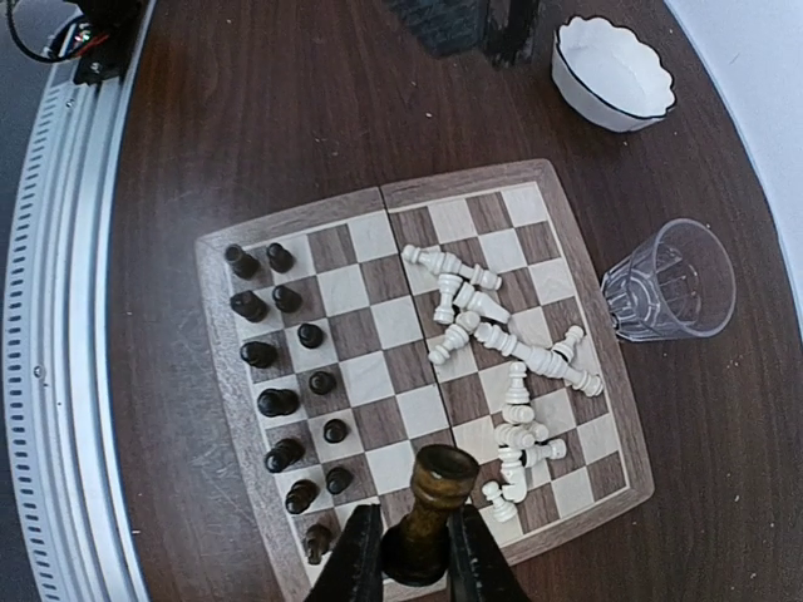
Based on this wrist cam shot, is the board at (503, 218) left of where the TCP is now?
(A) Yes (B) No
B
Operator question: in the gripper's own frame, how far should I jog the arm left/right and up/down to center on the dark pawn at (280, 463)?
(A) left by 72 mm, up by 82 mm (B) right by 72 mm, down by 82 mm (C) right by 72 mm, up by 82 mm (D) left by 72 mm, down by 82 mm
D
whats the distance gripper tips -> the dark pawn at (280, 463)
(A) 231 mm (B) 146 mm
B
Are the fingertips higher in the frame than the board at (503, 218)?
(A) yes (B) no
B
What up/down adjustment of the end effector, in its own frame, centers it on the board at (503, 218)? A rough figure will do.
up by 17 mm
